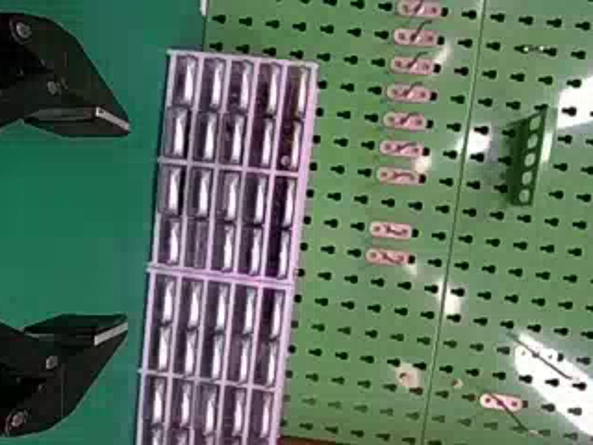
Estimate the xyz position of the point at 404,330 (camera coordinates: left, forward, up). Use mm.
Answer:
(-197, 722, -197)

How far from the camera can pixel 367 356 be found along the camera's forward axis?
2.458ft

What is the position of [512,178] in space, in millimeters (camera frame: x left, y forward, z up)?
(-373, 685, 75)

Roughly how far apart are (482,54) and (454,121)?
4.91 inches

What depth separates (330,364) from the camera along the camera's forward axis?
29.07 inches

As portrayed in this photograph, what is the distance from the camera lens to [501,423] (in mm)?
715

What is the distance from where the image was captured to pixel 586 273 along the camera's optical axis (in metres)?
0.69

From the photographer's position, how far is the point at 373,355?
72.9 cm

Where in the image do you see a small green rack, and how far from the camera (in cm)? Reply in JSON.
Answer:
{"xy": [529, 158], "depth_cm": 68.8}

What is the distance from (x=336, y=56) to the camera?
0.71m

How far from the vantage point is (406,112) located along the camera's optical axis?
70.0 centimetres

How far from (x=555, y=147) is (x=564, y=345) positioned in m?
0.35

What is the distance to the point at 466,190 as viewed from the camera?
0.70m

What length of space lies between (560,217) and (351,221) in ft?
1.20

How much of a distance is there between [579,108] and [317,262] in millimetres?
525
